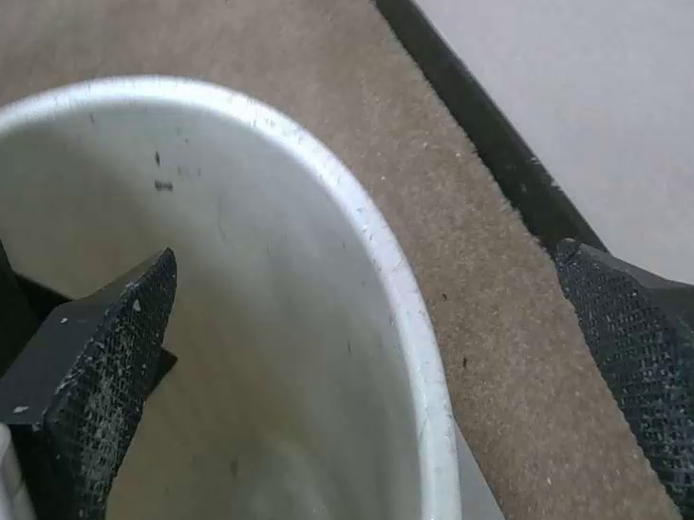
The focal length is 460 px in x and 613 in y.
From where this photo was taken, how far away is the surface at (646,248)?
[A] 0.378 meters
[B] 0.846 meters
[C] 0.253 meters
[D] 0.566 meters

[A]

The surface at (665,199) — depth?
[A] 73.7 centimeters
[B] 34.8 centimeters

[B]

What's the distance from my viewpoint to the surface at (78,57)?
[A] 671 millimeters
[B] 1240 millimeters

[A]

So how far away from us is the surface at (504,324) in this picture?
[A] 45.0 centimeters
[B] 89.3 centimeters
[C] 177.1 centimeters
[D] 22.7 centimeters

[A]

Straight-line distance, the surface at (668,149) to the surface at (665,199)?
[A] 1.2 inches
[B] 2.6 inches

[A]

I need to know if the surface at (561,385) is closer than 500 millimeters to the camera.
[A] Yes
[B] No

[A]

